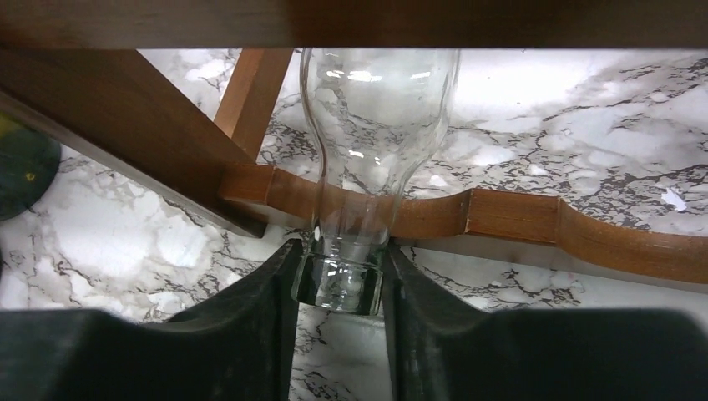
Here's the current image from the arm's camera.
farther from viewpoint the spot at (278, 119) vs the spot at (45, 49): the spot at (278, 119)
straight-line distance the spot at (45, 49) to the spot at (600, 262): 6.2 inches
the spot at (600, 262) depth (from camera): 4.5 inches
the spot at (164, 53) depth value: 9.5 inches
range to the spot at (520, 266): 5.6 inches
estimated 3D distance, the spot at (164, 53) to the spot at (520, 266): 9.8 inches
